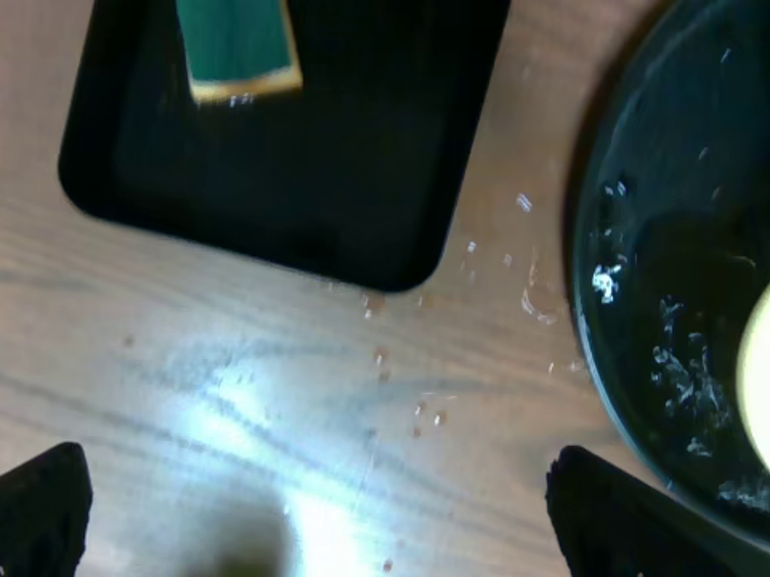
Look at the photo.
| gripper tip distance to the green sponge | 22.6 cm |
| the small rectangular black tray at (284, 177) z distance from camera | 28.6 cm |
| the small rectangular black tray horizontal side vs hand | left |
